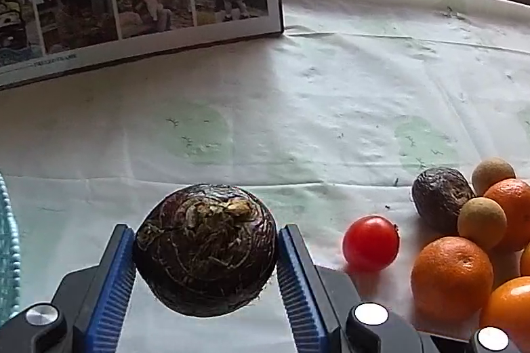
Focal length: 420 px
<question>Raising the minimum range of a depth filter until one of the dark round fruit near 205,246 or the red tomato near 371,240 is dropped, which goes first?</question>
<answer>the dark round fruit</answer>
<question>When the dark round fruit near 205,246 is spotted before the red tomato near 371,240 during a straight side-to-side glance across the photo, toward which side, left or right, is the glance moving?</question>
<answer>right</answer>
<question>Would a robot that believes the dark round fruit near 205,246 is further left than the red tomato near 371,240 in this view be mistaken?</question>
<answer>no</answer>
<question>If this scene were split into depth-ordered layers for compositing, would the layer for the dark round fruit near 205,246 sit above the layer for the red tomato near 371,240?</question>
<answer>yes</answer>
